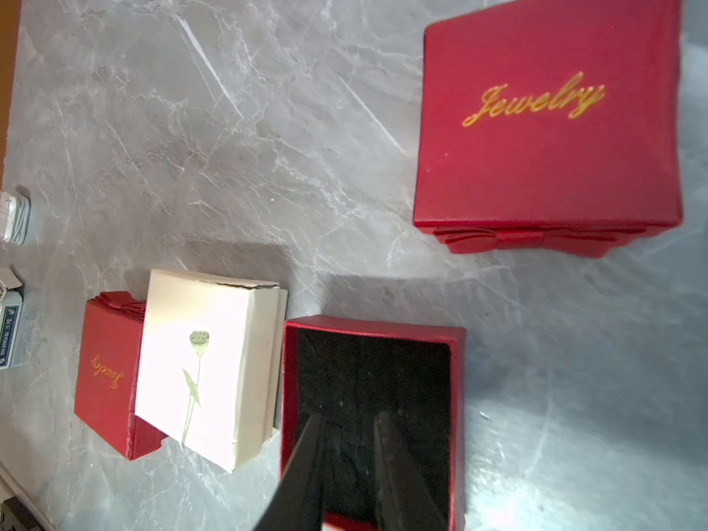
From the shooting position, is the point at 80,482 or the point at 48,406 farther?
the point at 48,406

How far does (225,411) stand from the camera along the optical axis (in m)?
0.154

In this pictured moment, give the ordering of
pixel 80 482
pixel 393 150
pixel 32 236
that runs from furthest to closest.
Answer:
pixel 32 236
pixel 80 482
pixel 393 150

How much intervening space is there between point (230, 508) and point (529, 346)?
21.0 centimetres

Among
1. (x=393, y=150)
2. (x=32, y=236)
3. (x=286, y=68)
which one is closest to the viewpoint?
(x=393, y=150)

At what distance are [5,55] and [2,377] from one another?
0.445m

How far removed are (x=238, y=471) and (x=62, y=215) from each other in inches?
13.50

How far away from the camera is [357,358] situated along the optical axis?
0.454 ft

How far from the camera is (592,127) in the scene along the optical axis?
0.337ft

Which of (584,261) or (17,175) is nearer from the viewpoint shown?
(584,261)

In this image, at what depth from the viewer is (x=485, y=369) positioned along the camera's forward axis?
135 millimetres

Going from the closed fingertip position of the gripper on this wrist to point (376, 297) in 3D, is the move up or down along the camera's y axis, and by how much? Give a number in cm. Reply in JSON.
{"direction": "up", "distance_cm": 3.3}

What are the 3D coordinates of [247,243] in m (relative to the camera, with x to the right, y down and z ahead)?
(-0.073, -0.014, 0.202)

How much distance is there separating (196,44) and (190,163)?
0.300 ft

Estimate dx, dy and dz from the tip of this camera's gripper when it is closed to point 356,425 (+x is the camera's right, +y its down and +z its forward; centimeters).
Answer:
(0.2, 2.0, 4.3)

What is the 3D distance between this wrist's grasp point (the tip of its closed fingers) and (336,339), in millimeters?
49

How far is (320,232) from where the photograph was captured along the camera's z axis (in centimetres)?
17.7

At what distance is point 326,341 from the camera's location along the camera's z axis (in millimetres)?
144

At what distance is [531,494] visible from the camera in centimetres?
12.5

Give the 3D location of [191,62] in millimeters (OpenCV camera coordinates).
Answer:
(-133, -155, 238)

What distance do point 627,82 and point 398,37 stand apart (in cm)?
10.7

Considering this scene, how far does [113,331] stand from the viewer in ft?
0.684

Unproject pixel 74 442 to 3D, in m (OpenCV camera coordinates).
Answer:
(-0.283, 0.167, 0.299)

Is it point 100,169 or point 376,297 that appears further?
point 100,169

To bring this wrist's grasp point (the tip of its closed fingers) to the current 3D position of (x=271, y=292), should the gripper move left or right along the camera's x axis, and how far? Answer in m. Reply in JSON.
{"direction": "left", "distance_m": 0.045}

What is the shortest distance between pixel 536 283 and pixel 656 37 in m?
0.085

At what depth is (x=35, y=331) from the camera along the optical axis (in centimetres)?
35.4
